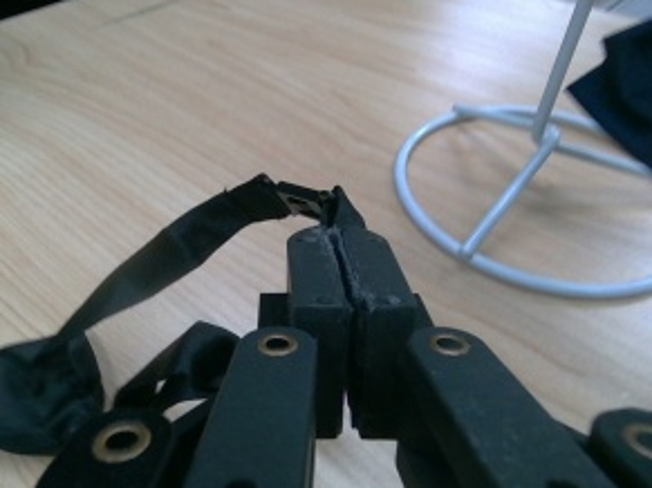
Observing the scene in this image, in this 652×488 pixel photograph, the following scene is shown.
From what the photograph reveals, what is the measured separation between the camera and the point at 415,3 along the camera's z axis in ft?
1.343

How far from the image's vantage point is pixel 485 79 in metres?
0.317

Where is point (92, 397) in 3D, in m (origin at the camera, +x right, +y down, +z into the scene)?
(-0.077, 0.051, 0.155)

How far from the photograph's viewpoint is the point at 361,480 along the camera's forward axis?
5.70 inches

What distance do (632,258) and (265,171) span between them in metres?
0.168

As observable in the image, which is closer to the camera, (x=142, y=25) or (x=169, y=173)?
(x=169, y=173)

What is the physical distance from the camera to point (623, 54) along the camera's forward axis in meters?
0.132

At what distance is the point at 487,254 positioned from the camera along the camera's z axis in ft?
0.687

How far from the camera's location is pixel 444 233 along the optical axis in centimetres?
21.0

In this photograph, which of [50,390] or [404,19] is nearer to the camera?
[50,390]

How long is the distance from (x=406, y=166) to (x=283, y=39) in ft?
0.564

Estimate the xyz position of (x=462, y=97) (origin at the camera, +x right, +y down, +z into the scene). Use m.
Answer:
(0.083, -0.089, 0.302)

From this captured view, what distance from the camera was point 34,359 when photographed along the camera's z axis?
15.7 centimetres

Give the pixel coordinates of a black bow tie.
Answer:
(30, 392)

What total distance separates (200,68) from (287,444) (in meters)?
0.318

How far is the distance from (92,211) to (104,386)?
0.094 metres

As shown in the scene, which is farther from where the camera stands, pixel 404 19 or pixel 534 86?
pixel 404 19

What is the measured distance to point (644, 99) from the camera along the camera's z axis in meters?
0.133
